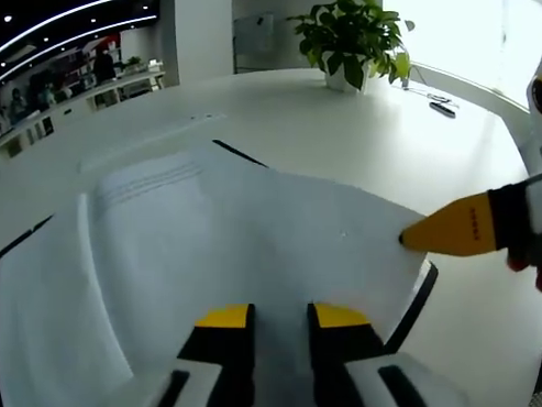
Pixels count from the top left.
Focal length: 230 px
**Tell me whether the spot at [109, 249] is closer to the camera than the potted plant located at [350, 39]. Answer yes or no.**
yes

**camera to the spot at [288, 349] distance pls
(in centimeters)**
10.3

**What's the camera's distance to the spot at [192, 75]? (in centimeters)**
230.6

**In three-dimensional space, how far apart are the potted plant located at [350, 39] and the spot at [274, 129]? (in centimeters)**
41.2

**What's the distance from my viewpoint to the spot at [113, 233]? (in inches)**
6.4

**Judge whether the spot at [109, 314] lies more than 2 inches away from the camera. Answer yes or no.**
yes

